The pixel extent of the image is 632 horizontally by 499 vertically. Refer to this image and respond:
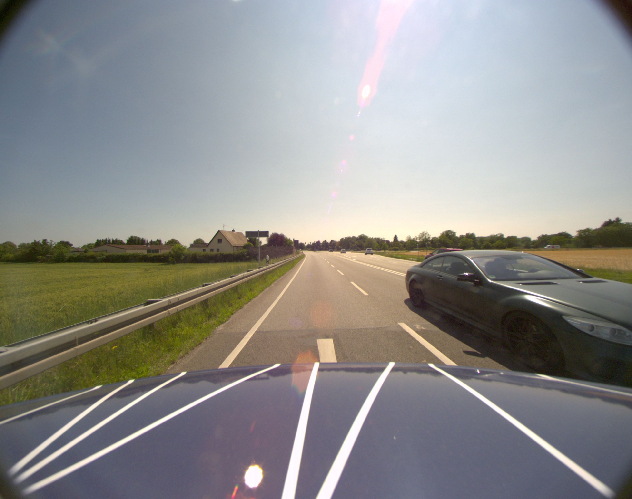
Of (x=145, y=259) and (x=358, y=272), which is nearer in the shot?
(x=358, y=272)

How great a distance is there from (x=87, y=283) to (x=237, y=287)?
64.3ft

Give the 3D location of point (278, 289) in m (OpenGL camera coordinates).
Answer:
(-1.72, -1.64, -9.75)

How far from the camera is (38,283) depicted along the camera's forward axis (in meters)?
17.9

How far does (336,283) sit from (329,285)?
813 mm

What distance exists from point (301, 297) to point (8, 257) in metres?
96.7

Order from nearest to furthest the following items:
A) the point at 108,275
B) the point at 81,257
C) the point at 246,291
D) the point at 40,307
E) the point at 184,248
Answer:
the point at 246,291, the point at 40,307, the point at 108,275, the point at 184,248, the point at 81,257

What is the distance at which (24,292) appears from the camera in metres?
14.1

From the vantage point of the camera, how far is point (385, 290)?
8.74 m

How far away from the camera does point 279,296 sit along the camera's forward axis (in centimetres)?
822

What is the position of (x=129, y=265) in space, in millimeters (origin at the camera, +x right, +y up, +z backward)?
(-35391, -2488, -41886)

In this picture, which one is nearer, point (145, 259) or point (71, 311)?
point (71, 311)

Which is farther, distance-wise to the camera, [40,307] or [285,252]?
[285,252]

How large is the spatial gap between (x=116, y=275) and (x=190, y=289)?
22.9 m

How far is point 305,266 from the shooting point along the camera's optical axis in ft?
72.9

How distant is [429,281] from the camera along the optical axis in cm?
489

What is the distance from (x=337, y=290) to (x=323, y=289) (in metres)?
0.77

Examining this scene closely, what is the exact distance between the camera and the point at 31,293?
13.9 m

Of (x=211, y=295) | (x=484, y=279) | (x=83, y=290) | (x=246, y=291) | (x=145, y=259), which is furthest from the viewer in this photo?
(x=145, y=259)

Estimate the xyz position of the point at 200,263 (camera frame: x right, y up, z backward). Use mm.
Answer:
(-21580, -2178, -41058)

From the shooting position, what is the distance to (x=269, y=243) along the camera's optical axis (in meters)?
64.1

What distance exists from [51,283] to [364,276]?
24.9m

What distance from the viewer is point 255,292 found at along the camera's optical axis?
8.81m
